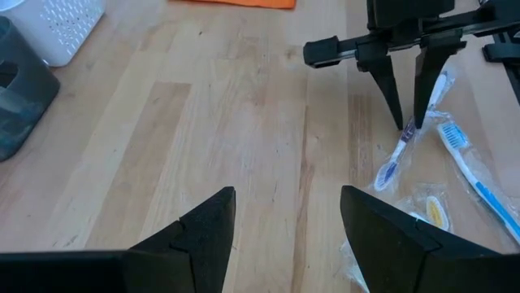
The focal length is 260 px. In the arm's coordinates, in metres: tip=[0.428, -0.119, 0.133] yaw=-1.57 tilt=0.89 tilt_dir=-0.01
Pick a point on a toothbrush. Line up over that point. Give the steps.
Toothbrush: pixel (453, 137)
Spot straight below the gripper: (274, 252)
Error right in the picture ≈ 0.181 m
Error up in the picture ≈ 0.104 m
Picture right, in the arm's axes = (cos(yaw), sin(yaw)) = (cos(-1.57), sin(-1.57)) = (0.001, -1.000)
Picture up, in the arm's axes = (-sin(yaw), cos(yaw)) = (1.000, 0.001)
Move = error right × picture right + error up × picture up = 0.181 × (0.001, -1.000) + 0.104 × (1.000, 0.001) = (0.104, -0.181) m
Target = tip + move = (0.428, -0.119) + (0.104, -0.181) = (0.532, -0.300) m
Length of the move = √(0.104² + (-0.181)²) = 0.209 m
Already lined up (within 0.02 m)? 0.209 ≥ 0.02, so no
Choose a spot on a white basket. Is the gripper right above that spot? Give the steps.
White basket: pixel (54, 23)
Spot straight below the gripper: (274, 252)
Error right in the picture ≈ -0.258 m
Error up in the picture ≈ 0.250 m
Picture right, in the arm's axes = (cos(yaw), sin(yaw)) = (cos(-1.57), sin(-1.57)) = (0.001, -1.000)
Picture up, in the arm's axes = (-sin(yaw), cos(yaw)) = (1.000, 0.001)
Move = error right × picture right + error up × picture up = -0.258 × (0.001, -1.000) + 0.250 × (1.000, 0.001) = (0.250, 0.258) m
Target = tip + move = (0.428, -0.119) + (0.250, 0.258) = (0.678, 0.139) m
Length of the move = √(0.250² + 0.258²) = 0.359 m
Lined up (within 0.02 m)? 0.359 ≥ 0.02, so no
